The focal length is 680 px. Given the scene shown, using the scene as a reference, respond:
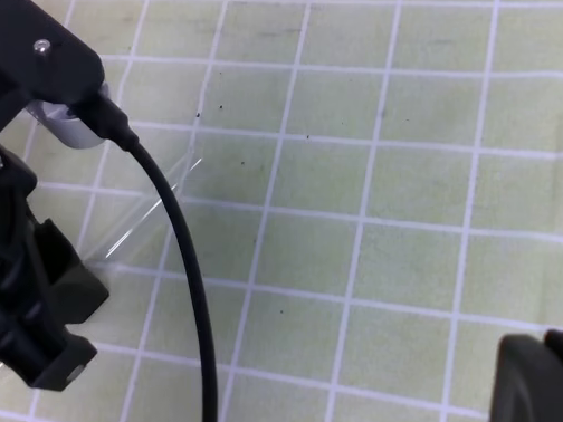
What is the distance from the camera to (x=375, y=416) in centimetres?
29.0

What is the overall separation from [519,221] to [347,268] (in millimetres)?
79

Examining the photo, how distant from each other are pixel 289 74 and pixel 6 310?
0.617 ft

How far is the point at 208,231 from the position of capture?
0.338 m

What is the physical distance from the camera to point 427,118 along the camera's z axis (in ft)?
1.090

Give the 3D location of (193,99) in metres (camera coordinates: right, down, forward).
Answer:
(-0.047, -0.059, 0.367)

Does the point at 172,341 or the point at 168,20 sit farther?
the point at 168,20

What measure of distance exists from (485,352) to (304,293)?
84 millimetres

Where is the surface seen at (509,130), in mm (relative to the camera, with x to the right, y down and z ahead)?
(106, -38, 321)

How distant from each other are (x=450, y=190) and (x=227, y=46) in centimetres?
14.5

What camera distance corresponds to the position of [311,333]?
0.309 meters

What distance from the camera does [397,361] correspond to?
296 mm

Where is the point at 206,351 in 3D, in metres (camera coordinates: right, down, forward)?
(-0.036, 0.066, 0.317)

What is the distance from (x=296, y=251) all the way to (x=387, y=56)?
0.364ft

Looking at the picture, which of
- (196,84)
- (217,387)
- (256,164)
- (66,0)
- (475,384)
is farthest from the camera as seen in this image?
(66,0)

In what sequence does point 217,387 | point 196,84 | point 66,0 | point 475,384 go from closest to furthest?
point 475,384 < point 217,387 < point 196,84 < point 66,0

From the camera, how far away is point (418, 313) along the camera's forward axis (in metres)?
0.301

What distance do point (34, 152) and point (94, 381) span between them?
0.134 meters

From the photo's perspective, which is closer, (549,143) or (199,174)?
(549,143)

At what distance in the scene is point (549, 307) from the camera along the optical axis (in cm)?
28.9

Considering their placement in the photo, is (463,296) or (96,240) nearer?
(463,296)

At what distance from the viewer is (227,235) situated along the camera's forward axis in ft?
1.100

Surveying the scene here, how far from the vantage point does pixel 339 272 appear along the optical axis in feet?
1.036
